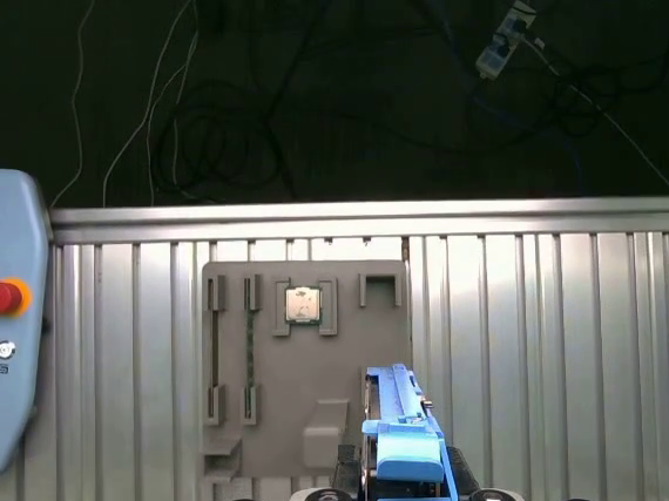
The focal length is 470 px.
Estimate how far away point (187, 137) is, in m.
1.33
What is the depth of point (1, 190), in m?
0.44
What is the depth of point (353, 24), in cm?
133.2
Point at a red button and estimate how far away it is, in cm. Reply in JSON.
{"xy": [12, 298], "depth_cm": 42.4}
